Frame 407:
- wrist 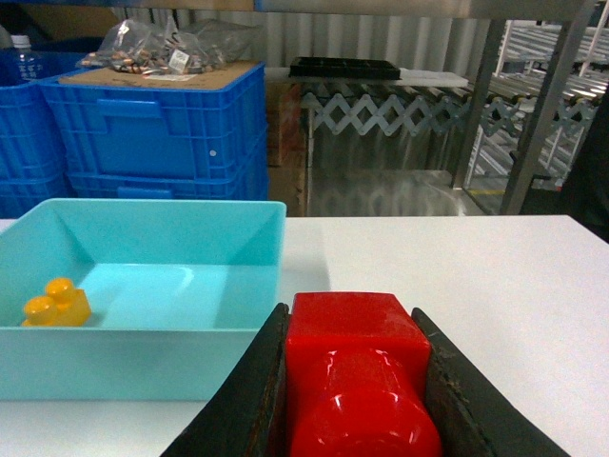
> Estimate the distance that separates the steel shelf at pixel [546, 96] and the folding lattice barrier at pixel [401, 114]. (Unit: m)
0.660 meters
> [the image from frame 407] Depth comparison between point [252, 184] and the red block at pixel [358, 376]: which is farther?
point [252, 184]
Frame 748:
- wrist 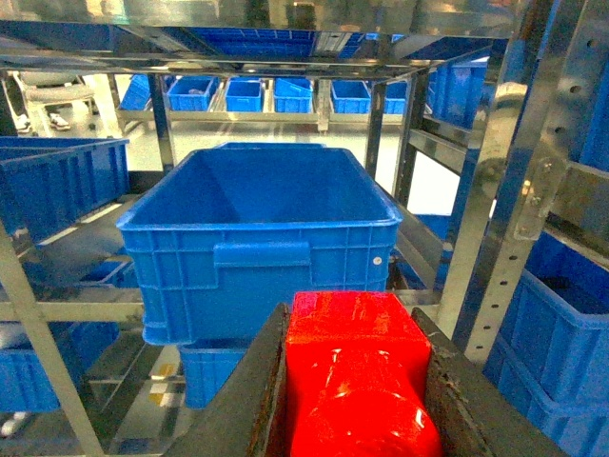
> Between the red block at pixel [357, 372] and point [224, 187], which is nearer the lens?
the red block at pixel [357, 372]
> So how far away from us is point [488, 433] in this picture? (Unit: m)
0.062 meters
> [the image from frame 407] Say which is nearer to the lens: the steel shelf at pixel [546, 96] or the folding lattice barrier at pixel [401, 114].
the steel shelf
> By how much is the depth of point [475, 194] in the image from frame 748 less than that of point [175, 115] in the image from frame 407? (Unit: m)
0.137 meters
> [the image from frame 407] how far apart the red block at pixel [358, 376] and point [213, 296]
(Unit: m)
0.440 meters
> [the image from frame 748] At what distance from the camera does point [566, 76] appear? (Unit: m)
0.464 meters
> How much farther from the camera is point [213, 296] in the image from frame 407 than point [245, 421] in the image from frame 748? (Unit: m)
0.427 meters
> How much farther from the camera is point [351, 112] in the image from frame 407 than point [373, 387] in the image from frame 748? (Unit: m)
1.461 meters
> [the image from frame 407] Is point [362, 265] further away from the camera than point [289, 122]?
no
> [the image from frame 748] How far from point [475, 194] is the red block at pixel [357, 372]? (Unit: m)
0.485 meters
